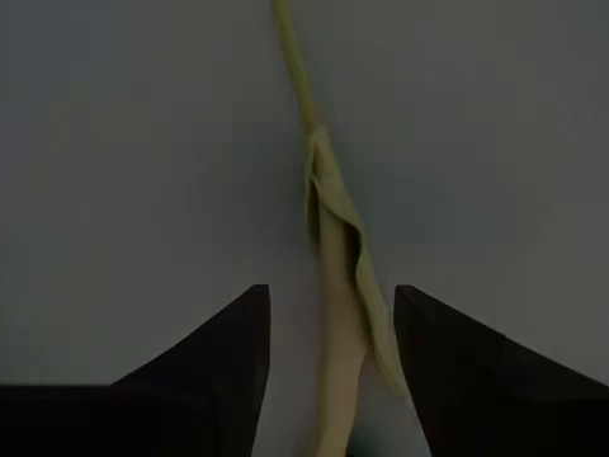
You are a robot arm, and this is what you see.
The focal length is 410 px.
> the camera and the spot at pixel <255, 62> more than 1.7 inches apart? Write 1 for yes and 0 for no.
1
> Give me the depth of the spot at pixel <477, 281>.
4.7 inches
> Depth to the spot at pixel <26, 382>, please.
5.9 inches
> How much distance separates the camera from the spot at pixel <477, 158>?
4.3 inches
> Could you estimate how far the spot at pixel <454, 53> is from the camera?
4.0 inches
